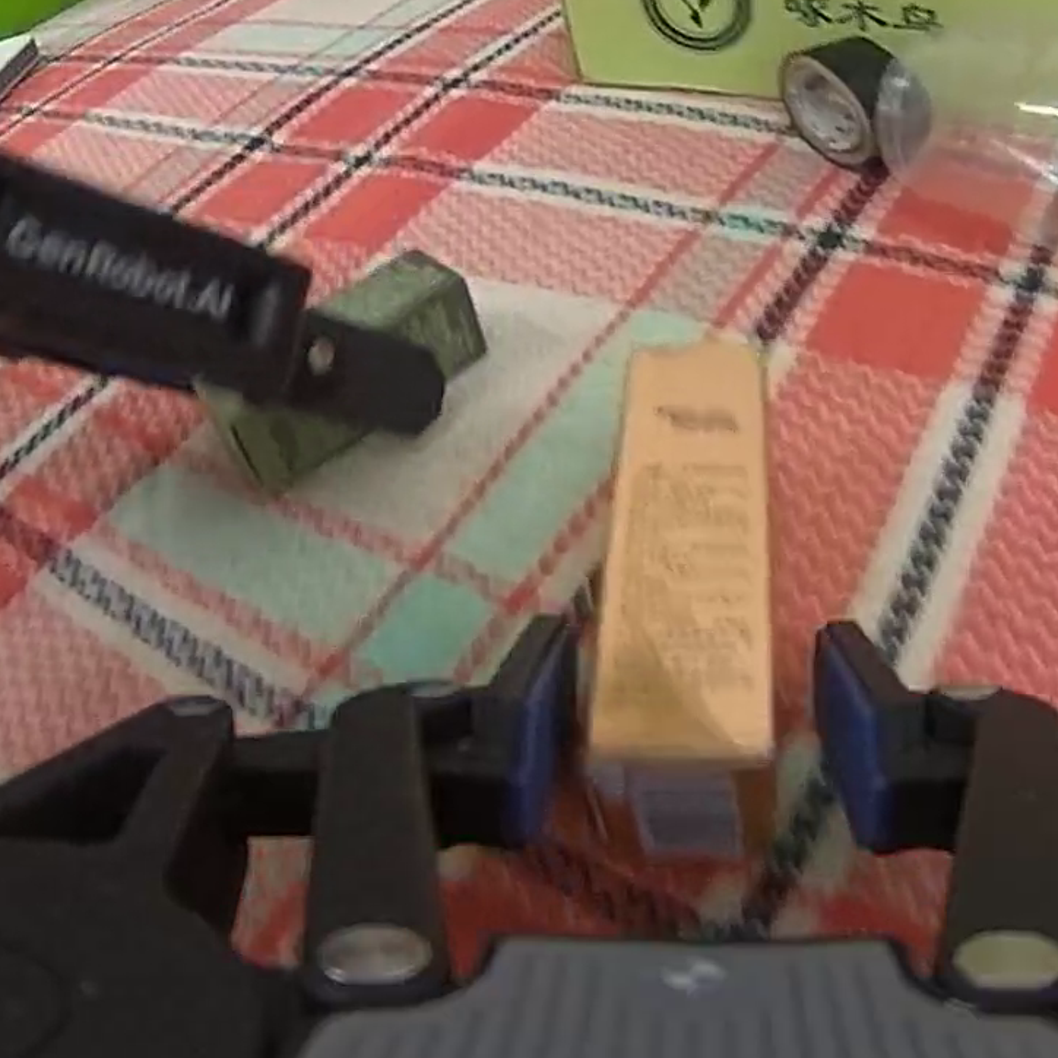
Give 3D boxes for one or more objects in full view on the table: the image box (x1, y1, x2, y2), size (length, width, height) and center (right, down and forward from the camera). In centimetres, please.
1. orange cardboard box: [583, 339, 776, 858]; [7.0, 2.2, 4.6]; [2.3, 1.5, 15.3] cm

